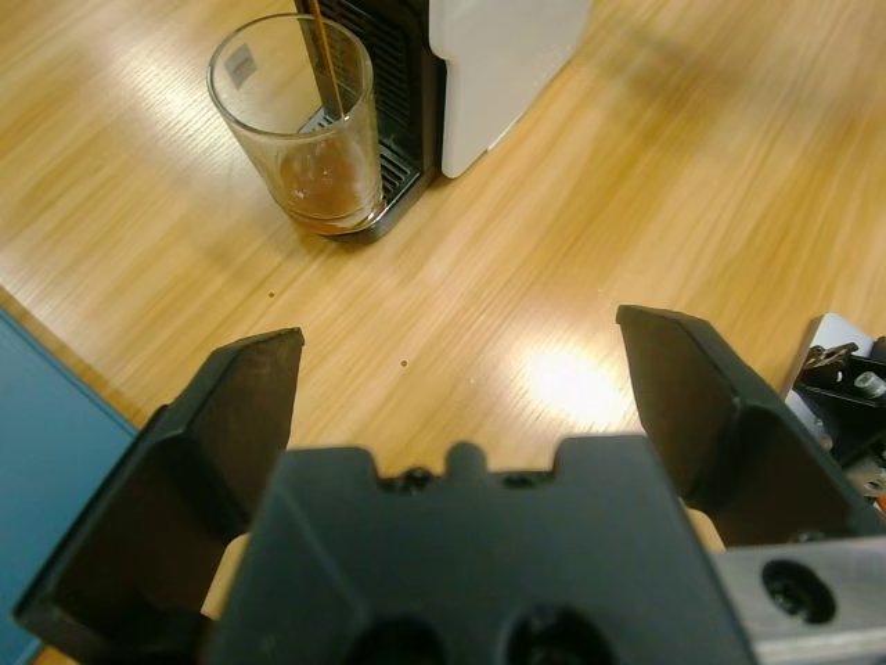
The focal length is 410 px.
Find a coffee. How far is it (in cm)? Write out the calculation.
Position in the image: (321, 198)
Opposite edges: (282, 192), (371, 178)
Size in the image = √((371 − 282)² + (192 − 178)²) = 90 px
Real size ≈ 4.7 cm
Distance from the camera = focal length × real size ÷ size in the image = 410 × 4.7 ÷ 90 = 21.4 cm
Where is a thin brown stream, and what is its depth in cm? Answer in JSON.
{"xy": [320, 25], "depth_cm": 19.8}
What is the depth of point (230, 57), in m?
0.184
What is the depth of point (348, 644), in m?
0.039
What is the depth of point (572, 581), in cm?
4.2
